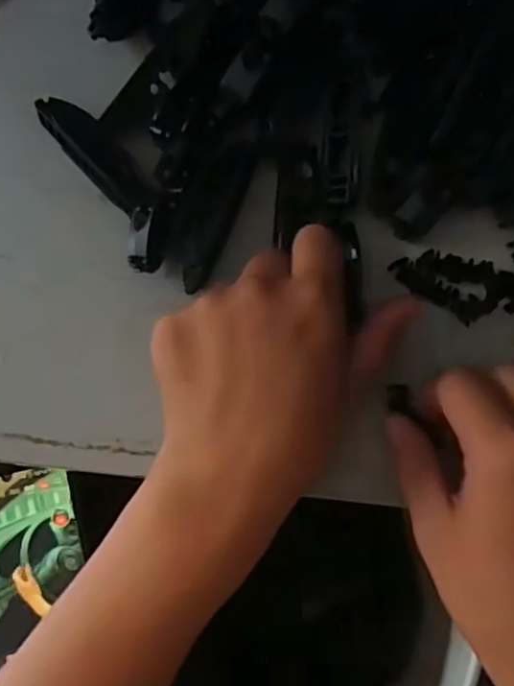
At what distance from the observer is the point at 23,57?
335 mm

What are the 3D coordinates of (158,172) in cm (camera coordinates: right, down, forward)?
(-4.7, -8.2, 30.4)

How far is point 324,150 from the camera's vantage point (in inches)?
12.06

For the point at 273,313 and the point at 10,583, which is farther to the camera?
the point at 10,583

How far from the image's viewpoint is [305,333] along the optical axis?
0.778ft

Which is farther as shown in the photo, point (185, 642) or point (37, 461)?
point (37, 461)

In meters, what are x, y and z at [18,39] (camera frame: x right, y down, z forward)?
(-0.127, -0.162, 0.336)

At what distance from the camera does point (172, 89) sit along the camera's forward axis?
1.029 feet

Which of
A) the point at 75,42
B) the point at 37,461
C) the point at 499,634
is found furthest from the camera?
the point at 75,42

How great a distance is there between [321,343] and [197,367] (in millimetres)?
48

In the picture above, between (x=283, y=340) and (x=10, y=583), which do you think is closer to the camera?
(x=283, y=340)

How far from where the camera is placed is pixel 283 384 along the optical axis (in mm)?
235

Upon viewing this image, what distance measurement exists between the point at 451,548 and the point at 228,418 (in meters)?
0.094

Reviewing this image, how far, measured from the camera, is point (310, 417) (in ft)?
0.801

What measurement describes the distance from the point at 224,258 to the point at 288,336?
0.083 metres

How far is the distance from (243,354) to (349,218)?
0.113 metres

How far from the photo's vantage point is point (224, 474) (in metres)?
0.230

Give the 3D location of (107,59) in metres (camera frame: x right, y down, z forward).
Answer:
(-0.080, -0.151, 0.339)

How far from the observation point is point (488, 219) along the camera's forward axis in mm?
319

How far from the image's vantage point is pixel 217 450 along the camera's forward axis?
0.758ft

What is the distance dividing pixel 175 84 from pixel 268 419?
0.592 feet

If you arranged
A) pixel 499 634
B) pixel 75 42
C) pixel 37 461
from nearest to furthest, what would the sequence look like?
pixel 499 634, pixel 37 461, pixel 75 42

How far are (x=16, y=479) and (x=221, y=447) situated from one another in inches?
7.93
